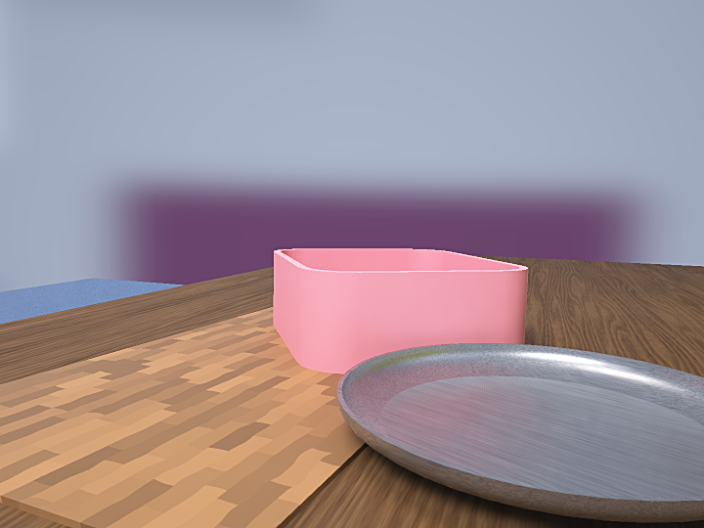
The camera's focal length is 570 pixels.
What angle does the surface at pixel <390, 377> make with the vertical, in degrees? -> 63°.
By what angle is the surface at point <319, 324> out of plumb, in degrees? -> 0°.
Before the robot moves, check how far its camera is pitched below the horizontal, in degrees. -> 6°.
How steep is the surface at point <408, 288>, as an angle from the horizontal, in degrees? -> 90°.
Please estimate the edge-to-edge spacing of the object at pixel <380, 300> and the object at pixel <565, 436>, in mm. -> 8 millimetres.
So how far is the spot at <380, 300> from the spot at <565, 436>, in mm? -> 137 millimetres.
